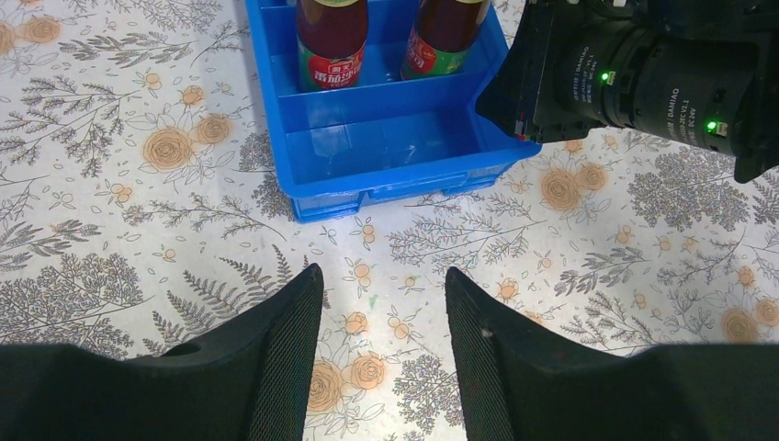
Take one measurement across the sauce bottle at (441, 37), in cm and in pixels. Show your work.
Actual size ≈ 4.7 cm
Edge pixels: (413, 29), (470, 46)
Size in the image = √((470 - 413)² + (46 - 29)²) = 59 px
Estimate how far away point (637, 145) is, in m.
0.42
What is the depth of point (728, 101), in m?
0.17
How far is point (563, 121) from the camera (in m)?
0.27
